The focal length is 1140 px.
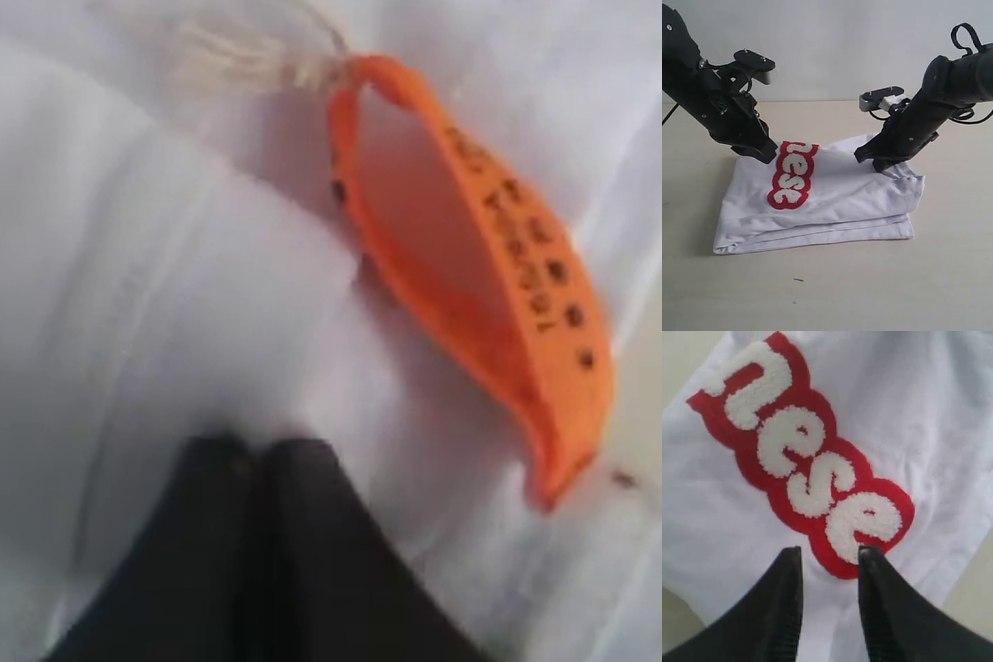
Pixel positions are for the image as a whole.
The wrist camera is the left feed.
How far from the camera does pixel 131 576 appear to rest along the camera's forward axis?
0.294ft

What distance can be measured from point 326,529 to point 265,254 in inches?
1.51

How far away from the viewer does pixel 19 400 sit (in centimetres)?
12.5

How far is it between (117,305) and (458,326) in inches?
1.46

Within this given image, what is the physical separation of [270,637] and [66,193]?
52mm

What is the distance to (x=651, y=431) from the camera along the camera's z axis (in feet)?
0.478

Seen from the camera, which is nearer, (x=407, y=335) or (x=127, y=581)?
(x=127, y=581)

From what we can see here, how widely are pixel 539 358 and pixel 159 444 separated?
42 millimetres

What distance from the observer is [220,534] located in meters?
0.096

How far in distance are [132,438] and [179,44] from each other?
0.150 ft

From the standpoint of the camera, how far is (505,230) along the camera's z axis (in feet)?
0.401

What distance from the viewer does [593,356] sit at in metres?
0.127

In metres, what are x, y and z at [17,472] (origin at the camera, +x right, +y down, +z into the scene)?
(-0.034, 0.015, 0.126)

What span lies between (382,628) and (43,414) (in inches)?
2.15

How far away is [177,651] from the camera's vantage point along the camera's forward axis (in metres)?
0.080

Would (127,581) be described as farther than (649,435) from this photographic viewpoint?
No

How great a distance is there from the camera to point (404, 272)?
0.414 feet

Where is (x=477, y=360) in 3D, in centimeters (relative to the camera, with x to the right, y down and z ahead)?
(1.6, 0.3, 12.5)

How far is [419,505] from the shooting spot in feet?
0.423

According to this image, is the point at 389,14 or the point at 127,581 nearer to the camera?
the point at 127,581

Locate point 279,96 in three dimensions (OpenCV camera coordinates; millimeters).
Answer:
(-6, -28, 133)
